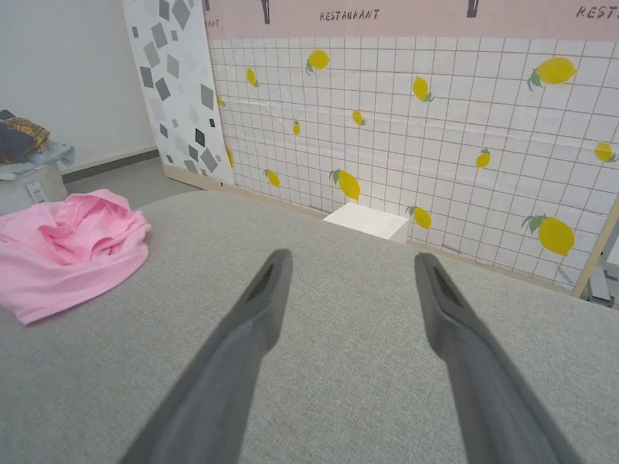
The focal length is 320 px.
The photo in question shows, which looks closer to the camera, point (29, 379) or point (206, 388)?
point (206, 388)

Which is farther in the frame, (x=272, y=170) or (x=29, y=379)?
(x=272, y=170)

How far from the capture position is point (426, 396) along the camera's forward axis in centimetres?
22.8

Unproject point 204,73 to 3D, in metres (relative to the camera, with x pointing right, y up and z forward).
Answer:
(-0.375, 0.576, 1.190)

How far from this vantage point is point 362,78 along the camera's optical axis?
83.6 cm

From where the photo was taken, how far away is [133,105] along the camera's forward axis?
188.1 cm

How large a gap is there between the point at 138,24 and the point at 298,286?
57.26 inches

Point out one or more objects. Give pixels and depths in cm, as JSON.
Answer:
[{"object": "garment", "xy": [58, 251], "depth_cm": 38.0}]

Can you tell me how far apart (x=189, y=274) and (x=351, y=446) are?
257 mm

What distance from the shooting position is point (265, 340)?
89 millimetres

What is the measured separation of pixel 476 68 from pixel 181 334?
754mm

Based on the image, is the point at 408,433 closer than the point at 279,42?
Yes

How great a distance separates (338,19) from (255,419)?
0.902 meters

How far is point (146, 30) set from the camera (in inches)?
50.71

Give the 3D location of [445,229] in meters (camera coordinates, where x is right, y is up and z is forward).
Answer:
(0.386, 0.008, 0.866)

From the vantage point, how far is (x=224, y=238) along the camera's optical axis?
45.4 cm

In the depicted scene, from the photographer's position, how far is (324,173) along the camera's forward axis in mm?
1058

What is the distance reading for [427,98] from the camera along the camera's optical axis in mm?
754
